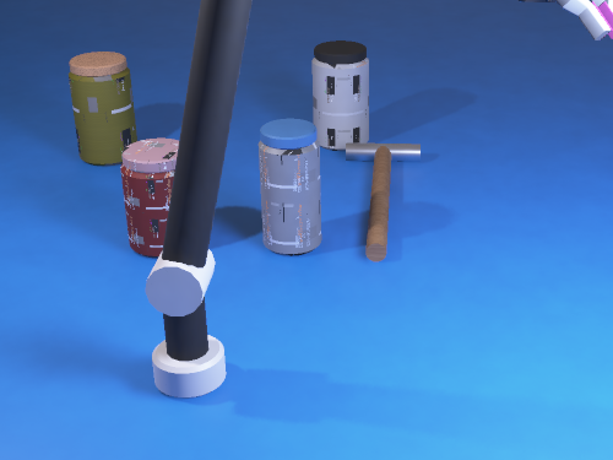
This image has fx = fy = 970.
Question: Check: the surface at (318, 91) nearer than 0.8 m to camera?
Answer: No.

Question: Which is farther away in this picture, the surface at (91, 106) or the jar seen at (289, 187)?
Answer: The surface at (91, 106), by depth.

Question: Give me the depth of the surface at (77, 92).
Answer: About 1.40 m from the camera.

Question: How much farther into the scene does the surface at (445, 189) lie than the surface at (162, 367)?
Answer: Roughly 0.42 m farther from the camera.

